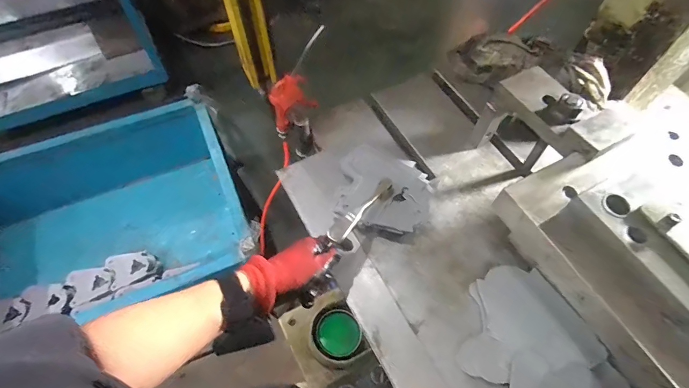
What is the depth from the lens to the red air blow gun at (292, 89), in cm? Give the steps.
Edge pixels: (324, 25), (281, 137)
True span parallel to the image plane ≈ 21.8 cm
Span in the image = √((324 − 281)² + (137 − 25)²) = 120 px
Focal length ≈ 370 px
Depth = focal length × true span / span in the image = 370 × 21.8 / 120 = 67.2 cm
